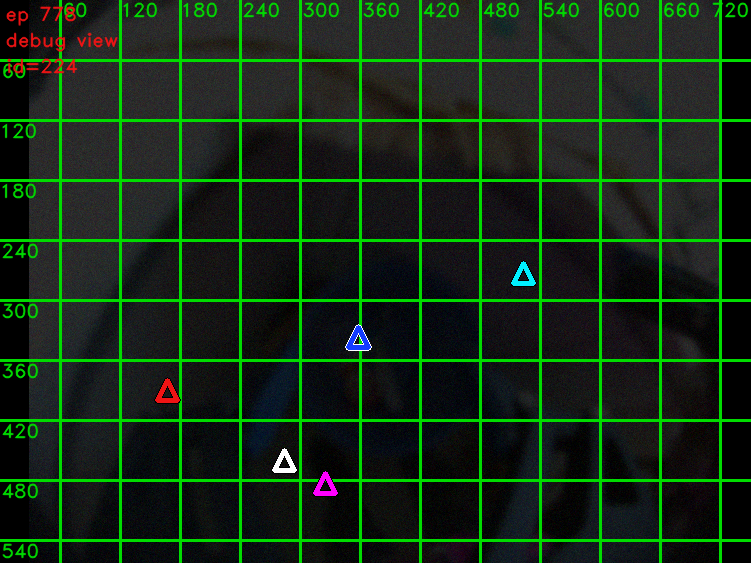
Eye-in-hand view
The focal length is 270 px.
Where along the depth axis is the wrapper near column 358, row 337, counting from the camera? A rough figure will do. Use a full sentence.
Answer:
The estimated depth of the wrapper near column 358, row 337 from the camera is 53 centimeters.
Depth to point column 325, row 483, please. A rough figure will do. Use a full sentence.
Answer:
The range from the camera to point column 325, row 483 is 63 centimeters.
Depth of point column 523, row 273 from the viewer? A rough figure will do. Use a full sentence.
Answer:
The z-distance from the camera to point column 523, row 273 is 26 centimeters.
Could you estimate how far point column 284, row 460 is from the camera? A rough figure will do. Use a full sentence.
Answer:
From the viewpoint of this photo, point column 284, row 460 is 67 centimeters away.
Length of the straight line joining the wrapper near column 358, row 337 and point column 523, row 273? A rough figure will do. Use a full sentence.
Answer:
The direct distance between the wrapper near column 358, row 337 and point column 523, row 273 works out to 35 centimeters.
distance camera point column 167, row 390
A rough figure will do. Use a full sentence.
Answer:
The estimated depth of point column 167, row 390 from the camera is 19 centimeters.
